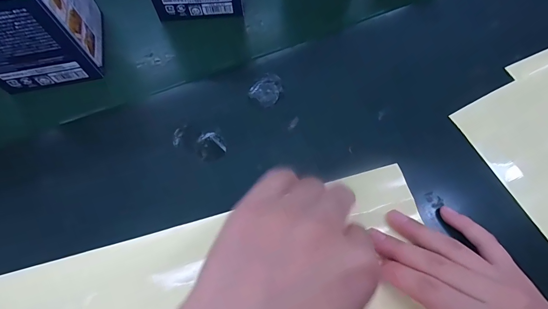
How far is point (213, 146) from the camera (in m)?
0.26
